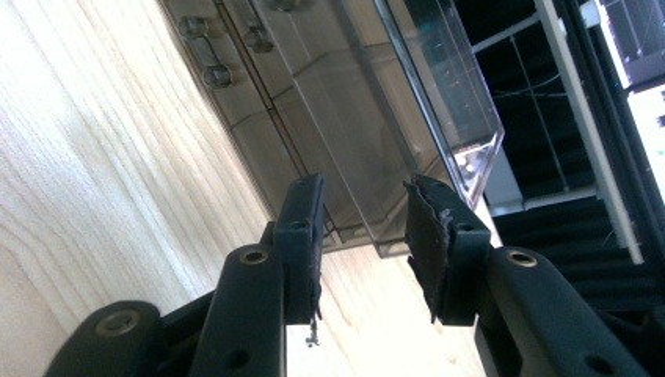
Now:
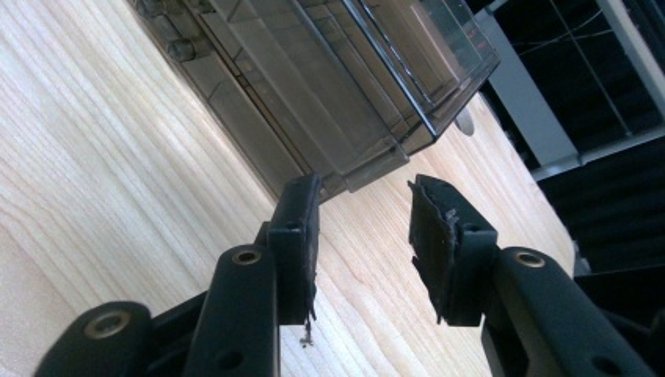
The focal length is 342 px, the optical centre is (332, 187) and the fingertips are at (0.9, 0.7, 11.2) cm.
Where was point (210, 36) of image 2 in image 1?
[251, 69]
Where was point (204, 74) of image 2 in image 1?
[235, 104]
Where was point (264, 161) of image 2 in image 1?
[280, 198]
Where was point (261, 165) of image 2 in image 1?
[273, 200]
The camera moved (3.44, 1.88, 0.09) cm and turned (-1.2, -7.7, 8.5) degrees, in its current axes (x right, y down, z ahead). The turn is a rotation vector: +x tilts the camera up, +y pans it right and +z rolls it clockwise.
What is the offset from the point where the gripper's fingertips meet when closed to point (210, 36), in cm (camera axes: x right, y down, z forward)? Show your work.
In image 1: (251, 69)
Lens distortion: small
Corrected for the turn = (251, 69) rotated by (1.2, 7.7, -8.5) degrees = (281, 74)
Parallax in x = 281 - 210 = 71 px
Pixels from centre = 281 - 332 = -51 px
Depth = (focal length × move right - pixels from centre × move ahead) / parallax = (342 × 3.44 - (-51) × 0.09) / 71 = (1176.48 - (-4.59)) / 71 = 1181.07 / 71 = 16.6 cm
Right of the camera = (x - centre x) × depth / focal length = (210 - 332) × 16.6 / 342 = -5.9 cm
Down from the camera = (y - centre y) × depth / focal length = (36 - 187) × 16.6 / 342 = -7.3 cm
From the fingertips = (right, down, depth) - fingertips = (-5.9, -7.3, 16.6) - (0.9, 0.7, 11.2) = (-6.8, -8.0, 5.4) cm
Is that point where the fingertips would close? no
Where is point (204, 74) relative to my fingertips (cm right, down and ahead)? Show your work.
In image 1: (235, 104)
Lens distortion: small
Corrected for the turn = (235, 104) rotated by (1.2, 7.7, -8.5) degrees = (271, 111)
Parallax in x = 271 - 204 = 67 px
Pixels from centre = 271 - 332 = -61 px
Depth = (focal length × move right - pixels from centre × move ahead) / parallax = (342 × 3.44 - (-61) × 0.09) / 67 = (1176.48 - (-5.49)) / 67 = 1181.97 / 67 = 17.6 cm
Right of the camera = (x - centre x) × depth / focal length = (204 - 332) × 17.6 / 342 = -6.6 cm
Down from the camera = (y - centre y) × depth / focal length = (74 - 187) × 17.6 / 342 = -5.8 cm
From the fingertips = (right, down, depth) - fingertips = (-6.6, -5.8, 17.6) - (0.9, 0.7, 11.2) = (-7.5, -6.5, 6.4) cm
Is that point where the fingertips would close? no
